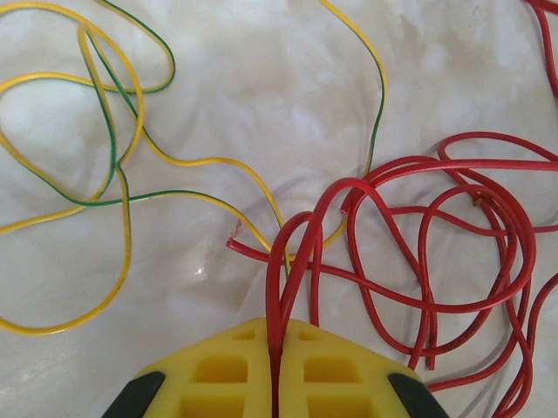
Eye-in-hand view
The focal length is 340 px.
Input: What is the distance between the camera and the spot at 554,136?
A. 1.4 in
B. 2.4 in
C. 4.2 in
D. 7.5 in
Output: D
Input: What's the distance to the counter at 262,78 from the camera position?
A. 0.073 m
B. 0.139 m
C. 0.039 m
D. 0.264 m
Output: B
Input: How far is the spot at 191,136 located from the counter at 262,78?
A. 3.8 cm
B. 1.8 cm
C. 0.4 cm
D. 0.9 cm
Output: A
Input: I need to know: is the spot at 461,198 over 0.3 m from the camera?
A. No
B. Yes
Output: A
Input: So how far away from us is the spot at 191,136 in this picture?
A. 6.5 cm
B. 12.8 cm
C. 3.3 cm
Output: B
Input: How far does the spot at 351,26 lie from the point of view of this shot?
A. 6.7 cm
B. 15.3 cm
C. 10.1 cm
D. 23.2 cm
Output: B
